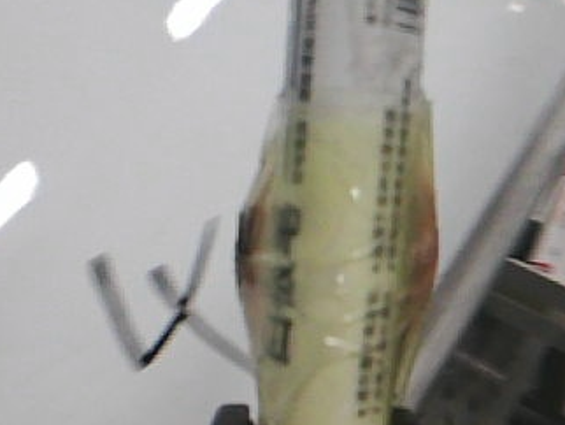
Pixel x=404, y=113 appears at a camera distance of 0.083 m.
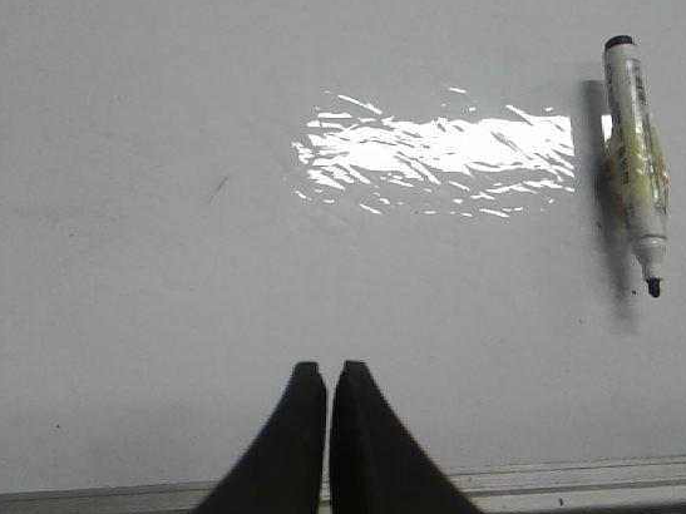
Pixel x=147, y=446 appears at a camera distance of 0.246 m.
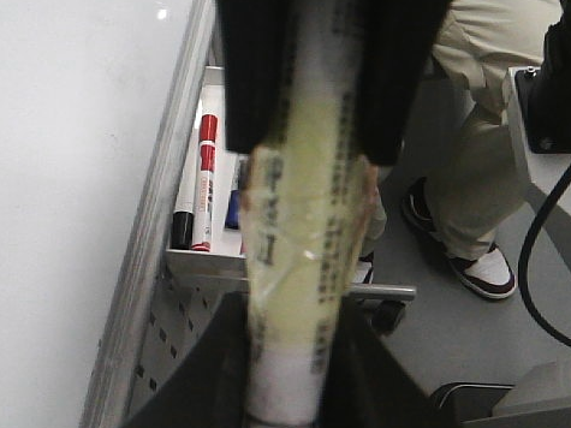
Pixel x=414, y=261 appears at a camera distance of 1.263 m.
